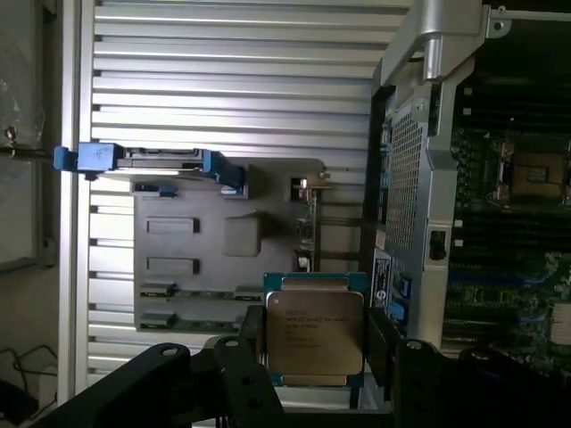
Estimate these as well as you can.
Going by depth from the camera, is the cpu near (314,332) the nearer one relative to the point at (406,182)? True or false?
True
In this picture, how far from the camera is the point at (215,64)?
40.2 cm
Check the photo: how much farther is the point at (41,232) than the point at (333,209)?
79.3 cm
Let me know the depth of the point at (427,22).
22.7 cm
